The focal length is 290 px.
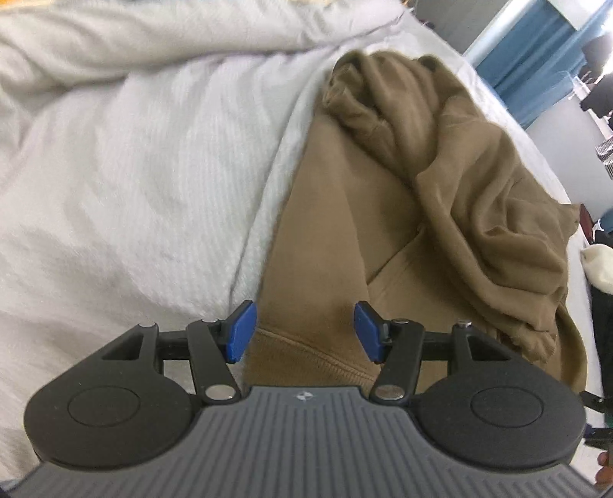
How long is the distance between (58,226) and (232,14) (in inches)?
12.11

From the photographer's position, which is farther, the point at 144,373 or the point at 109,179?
the point at 109,179

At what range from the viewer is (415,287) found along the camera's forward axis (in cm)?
25.7

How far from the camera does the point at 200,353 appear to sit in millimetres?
74

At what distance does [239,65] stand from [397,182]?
0.807 ft

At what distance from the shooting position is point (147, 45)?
0.710 feet

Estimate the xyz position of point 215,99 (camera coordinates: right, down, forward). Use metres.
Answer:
(-0.096, -0.150, 0.270)

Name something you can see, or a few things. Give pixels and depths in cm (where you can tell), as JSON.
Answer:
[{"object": "large brown sweatshirt", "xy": [345, 238]}, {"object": "ribbed hem", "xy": [306, 360]}, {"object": "rumpled white duvet", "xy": [114, 153], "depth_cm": 19.8}]

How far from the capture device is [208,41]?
265 millimetres

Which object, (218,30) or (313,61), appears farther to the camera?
(313,61)

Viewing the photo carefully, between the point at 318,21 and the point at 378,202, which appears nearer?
the point at 378,202

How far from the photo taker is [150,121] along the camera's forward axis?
0.23m

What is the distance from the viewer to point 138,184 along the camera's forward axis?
0.20m

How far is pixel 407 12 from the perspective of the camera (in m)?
0.64

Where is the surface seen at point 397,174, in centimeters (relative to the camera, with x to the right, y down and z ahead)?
(10.6, -7.6, 31.4)

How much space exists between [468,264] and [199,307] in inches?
8.76

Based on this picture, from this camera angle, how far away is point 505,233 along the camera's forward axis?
0.23m

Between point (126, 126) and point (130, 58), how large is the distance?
88 mm
